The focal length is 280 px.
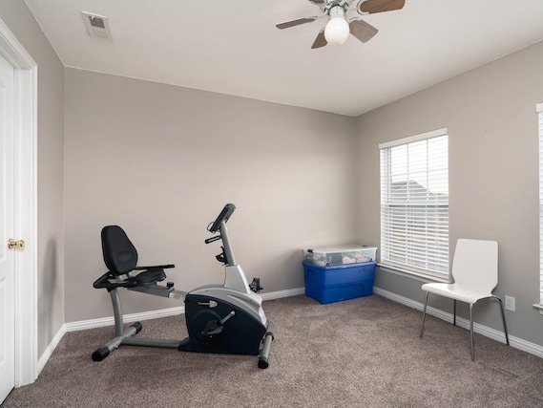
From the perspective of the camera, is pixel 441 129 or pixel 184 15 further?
pixel 441 129

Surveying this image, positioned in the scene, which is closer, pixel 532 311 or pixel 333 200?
pixel 532 311

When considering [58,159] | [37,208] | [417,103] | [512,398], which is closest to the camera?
[512,398]

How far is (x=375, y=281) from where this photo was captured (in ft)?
13.1

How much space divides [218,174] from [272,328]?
184 cm

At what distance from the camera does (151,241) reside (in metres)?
3.13

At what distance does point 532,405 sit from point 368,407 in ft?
3.30

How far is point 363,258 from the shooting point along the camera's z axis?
377 cm

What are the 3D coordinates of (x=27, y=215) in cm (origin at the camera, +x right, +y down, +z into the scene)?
(-167, 8, 199)

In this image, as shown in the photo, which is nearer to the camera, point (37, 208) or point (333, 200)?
point (37, 208)

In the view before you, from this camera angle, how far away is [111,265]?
2356 mm

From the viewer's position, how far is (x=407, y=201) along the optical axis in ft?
11.6

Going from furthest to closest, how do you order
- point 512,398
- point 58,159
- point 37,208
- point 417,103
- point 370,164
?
1. point 370,164
2. point 417,103
3. point 58,159
4. point 37,208
5. point 512,398

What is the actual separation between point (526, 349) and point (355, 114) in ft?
11.0

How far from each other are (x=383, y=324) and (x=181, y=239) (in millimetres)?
2376

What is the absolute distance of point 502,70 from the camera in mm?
2508

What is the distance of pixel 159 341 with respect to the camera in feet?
8.02

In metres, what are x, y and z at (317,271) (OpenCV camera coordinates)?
(0.59, 0.87, 3.60)

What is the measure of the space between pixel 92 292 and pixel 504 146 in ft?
13.7

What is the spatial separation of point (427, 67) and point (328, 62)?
992mm

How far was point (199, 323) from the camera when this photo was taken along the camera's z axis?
2.33 meters

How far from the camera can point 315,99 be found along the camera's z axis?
369cm

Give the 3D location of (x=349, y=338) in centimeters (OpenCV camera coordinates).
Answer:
(74, 126, 262)
